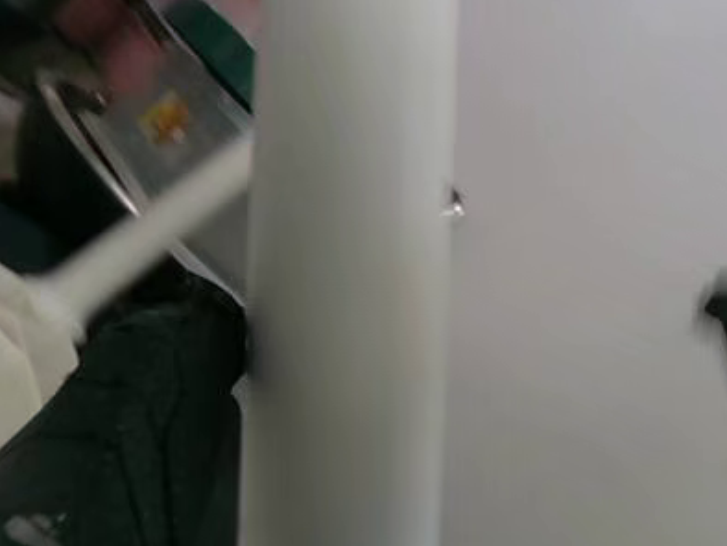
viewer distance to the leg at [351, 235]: 9.4cm
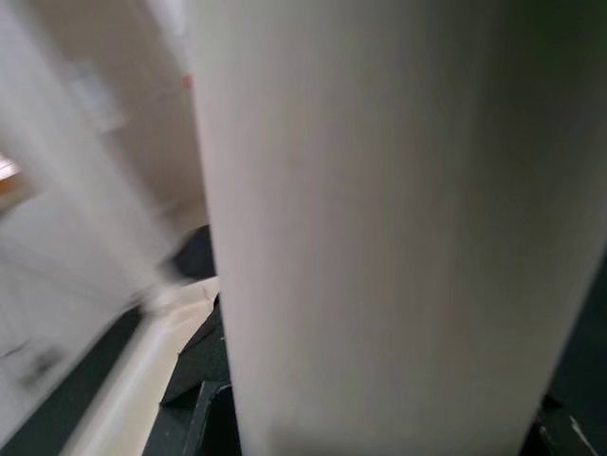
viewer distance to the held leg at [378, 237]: 4.8cm
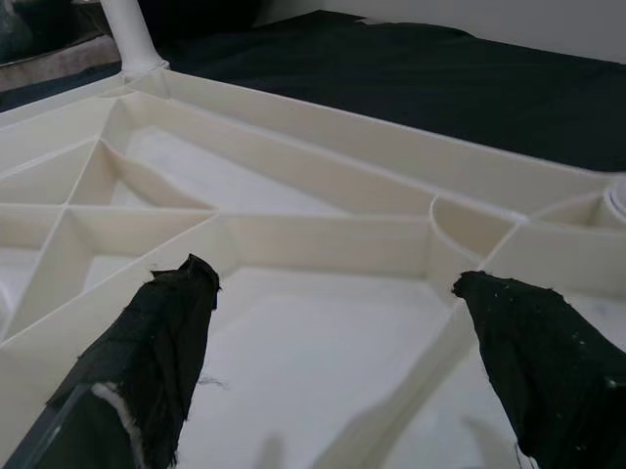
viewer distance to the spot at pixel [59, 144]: 34.3cm
